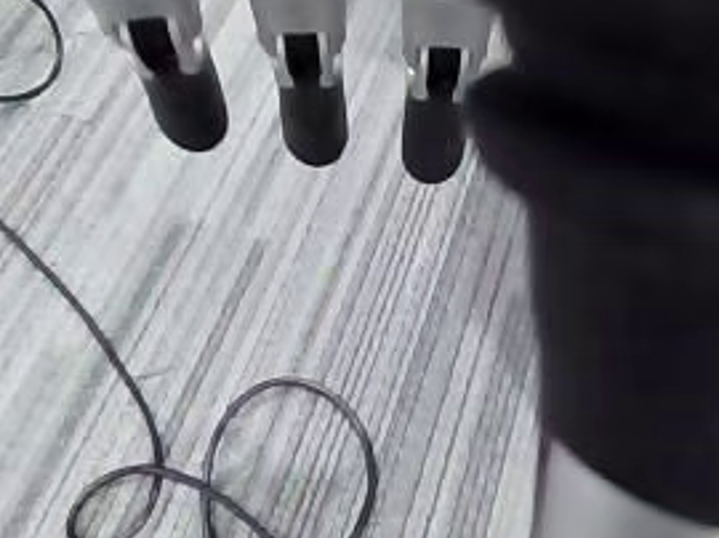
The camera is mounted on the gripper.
pixel [102, 470] distance from lens ... 0.586 meters
distance camera to pixel [304, 225] ... 0.689 meters
pixel [525, 323] depth from viewpoint ... 0.632 meters
pixel [342, 352] distance to camera ... 0.624 meters
camera depth of pixel [517, 291] ... 0.648 meters
pixel [123, 233] camera depth ... 0.692 meters
